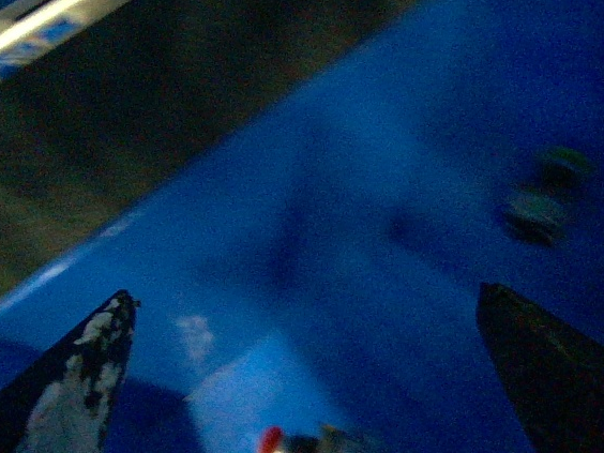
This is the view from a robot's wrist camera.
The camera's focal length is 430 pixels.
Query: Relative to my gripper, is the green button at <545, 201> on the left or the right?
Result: Right.
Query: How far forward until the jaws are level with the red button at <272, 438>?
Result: 8.2 centimeters.
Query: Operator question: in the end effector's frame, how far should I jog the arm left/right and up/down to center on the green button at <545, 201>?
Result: Right 19.3 centimeters and down 8.4 centimeters.
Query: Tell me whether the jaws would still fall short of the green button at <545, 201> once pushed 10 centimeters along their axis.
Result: Yes.
